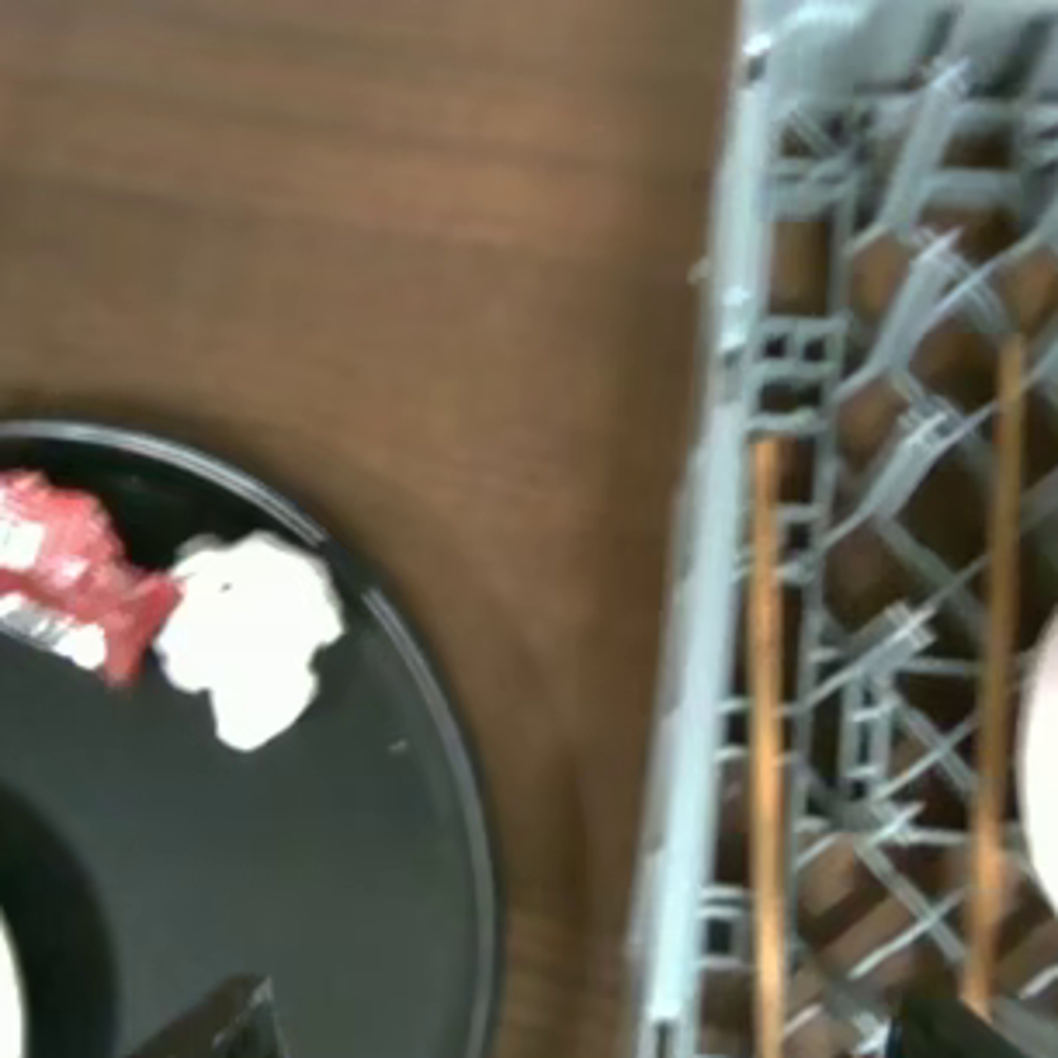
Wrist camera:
Q: Taking depth into account, what's the distance between the stick @ column 1004, row 535 and the white tissue @ column 254, row 619?
A: 255 mm
Q: How wide is the white tissue, so I know how far to open the claw?
A: 48 mm
Q: How far is the stick @ column 1004, row 535 from me, looking through this camera?
A: 376 mm
Q: How far back from the lens is the white tissue?
A: 386 mm
